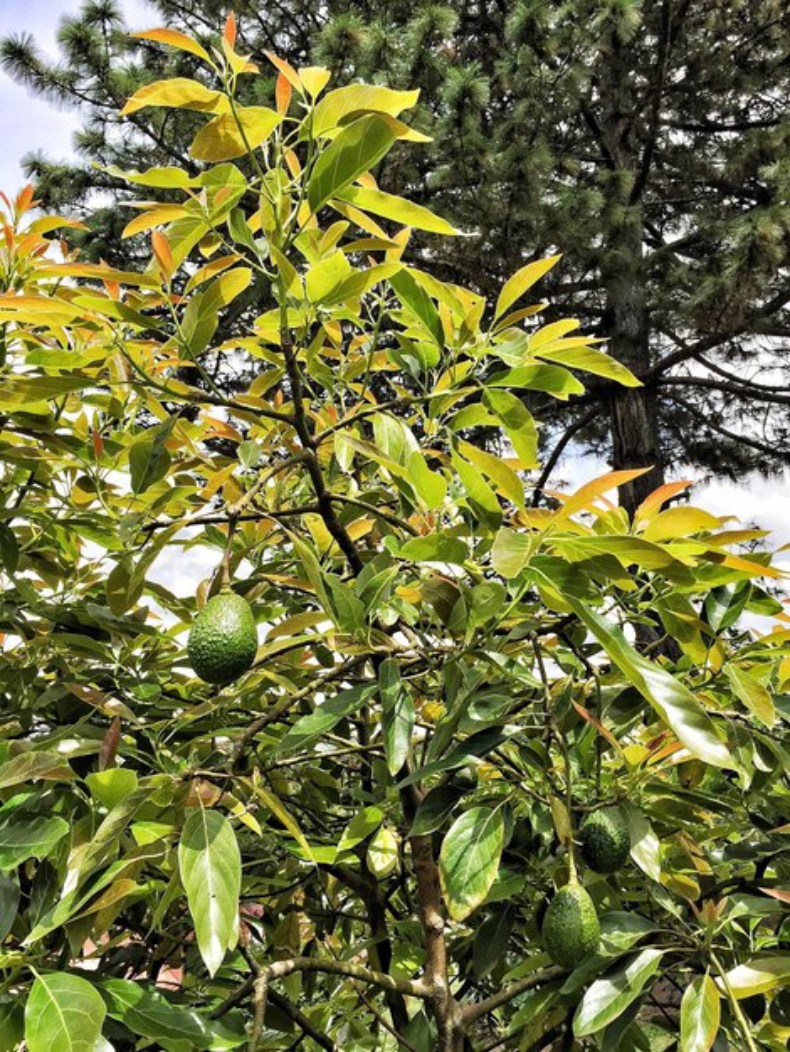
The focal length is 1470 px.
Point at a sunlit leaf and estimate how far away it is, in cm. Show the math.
Location: (210, 883)
Opposite edges: (205, 809), (215, 972)
Size in the image = sqrt((215 - 205)^2 + (972 - 809)^2) = 163 px
Real size: about 15.9 cm
Distance from the camera = focal length * real size / size in the image = 1470 * 15.9 / 163 = 143.4 cm
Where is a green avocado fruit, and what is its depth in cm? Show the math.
Location: (222, 639)
Opposite edges: (214, 683), (232, 592)
Size in the image = sqrt((232 - 214)^2 + (683 - 592)^2) = 93 px
Real size: about 9.8 cm
Distance from the camera = focal length * real size / size in the image = 1470 * 9.8 / 93 = 154.9 cm
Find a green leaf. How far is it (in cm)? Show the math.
Location: (658, 688)
Opposite edges: (542, 575), (732, 767)
Size in the image = sqrt((732 - 542)^2 + (767 - 575)^2) = 270 px
Real size: about 25.1 cm
Distance from the camera = focal length * real size / size in the image = 1470 * 25.1 / 270 = 136.7 cm
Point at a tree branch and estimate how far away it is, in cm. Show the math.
Location: (347, 972)
Opposite edges: (268, 965), (429, 988)
Size in the image = sqrt((429 - 268)^2 + (988 - 965)^2) = 163 px
Real size: about 19.3 cm
Distance from the camera = focal length * real size / size in the image = 1470 * 19.3 / 163 = 174.1 cm
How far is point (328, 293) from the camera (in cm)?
165.9
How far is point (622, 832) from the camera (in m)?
1.699
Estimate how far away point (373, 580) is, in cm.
164.1
